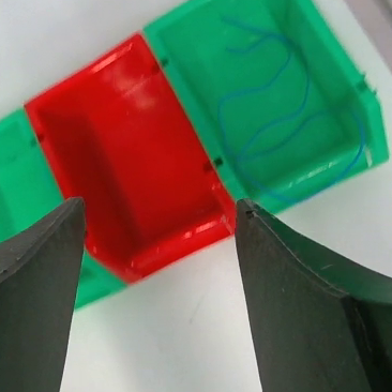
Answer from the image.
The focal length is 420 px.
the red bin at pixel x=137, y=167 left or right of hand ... Left
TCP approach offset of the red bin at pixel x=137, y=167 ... 16.8 centimetres
